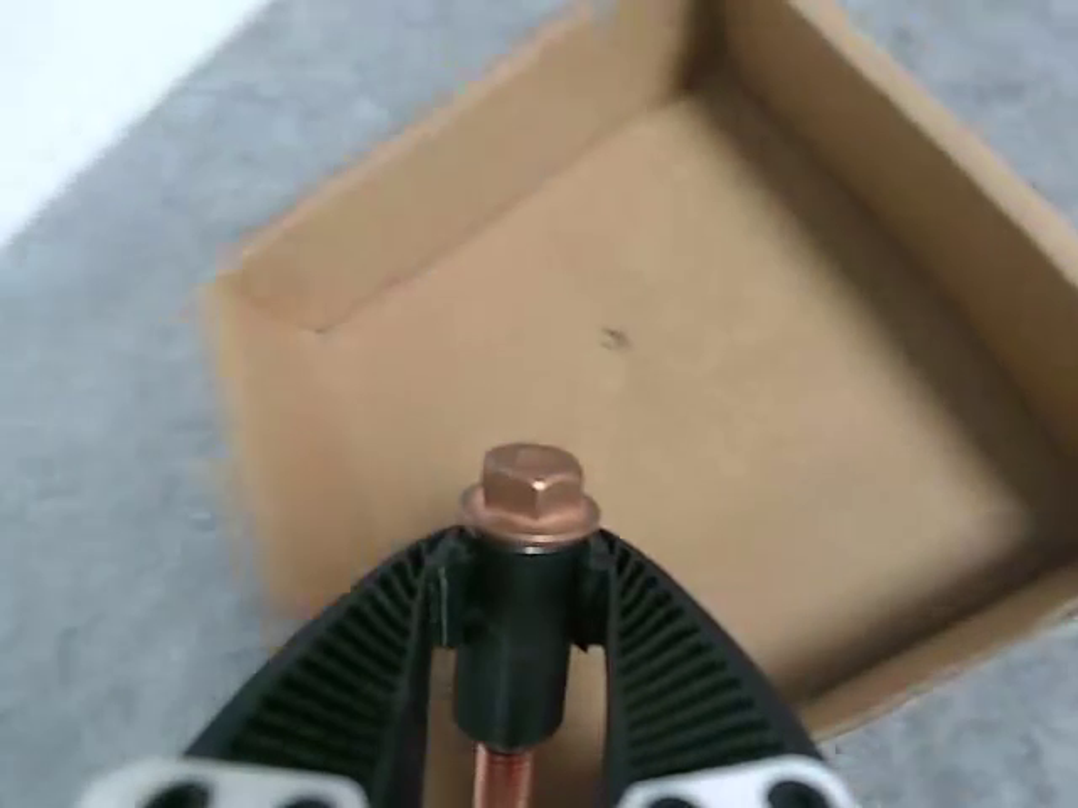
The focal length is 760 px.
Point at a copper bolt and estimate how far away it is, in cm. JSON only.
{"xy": [529, 500], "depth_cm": 11.6}
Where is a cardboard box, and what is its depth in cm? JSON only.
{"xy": [694, 251], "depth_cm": 19.8}
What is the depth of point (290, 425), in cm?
19.3
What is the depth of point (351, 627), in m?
0.097
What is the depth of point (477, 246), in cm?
22.3
